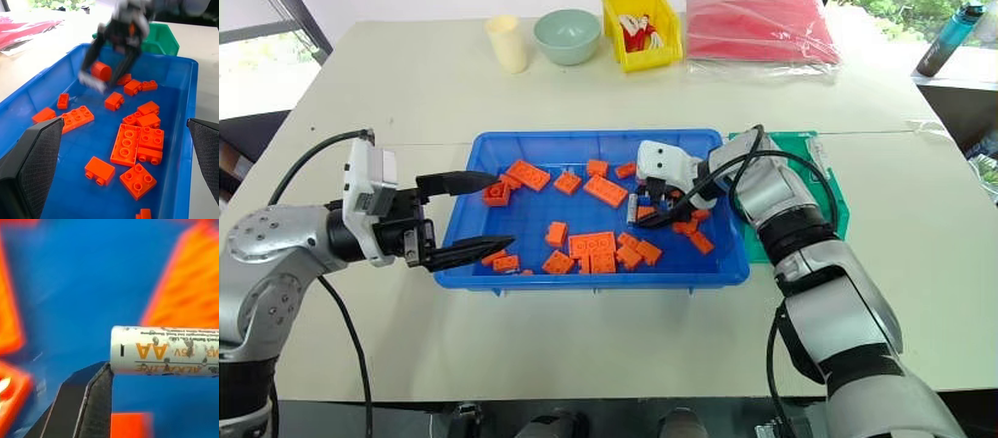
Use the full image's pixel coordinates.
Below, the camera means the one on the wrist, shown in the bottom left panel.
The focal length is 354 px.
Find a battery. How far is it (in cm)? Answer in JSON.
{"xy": [196, 351], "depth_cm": 9.7}
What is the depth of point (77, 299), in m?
0.14
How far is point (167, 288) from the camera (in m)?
0.13
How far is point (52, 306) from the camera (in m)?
0.14
